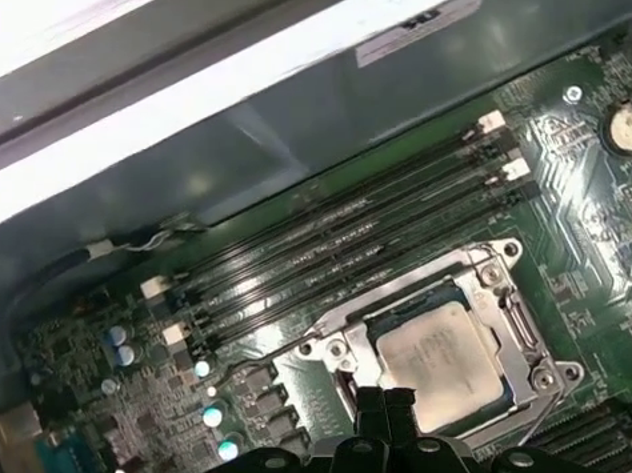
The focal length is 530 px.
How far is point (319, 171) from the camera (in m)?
0.22
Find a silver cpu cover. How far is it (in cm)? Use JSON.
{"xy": [470, 349], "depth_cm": 20.9}
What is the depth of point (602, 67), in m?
0.22
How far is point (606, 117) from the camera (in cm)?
21.7
